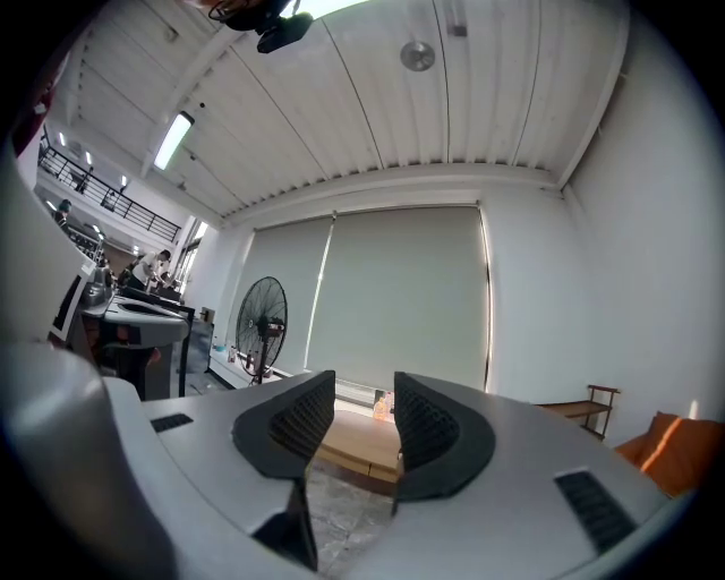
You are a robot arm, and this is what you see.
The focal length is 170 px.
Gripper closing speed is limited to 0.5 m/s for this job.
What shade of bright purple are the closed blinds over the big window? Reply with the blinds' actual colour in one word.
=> Grey
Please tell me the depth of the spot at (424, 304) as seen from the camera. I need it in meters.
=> ~1.50 m
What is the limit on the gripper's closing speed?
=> 0.5 m/s
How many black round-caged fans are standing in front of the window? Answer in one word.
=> One
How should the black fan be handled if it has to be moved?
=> Switch off, hold the stand
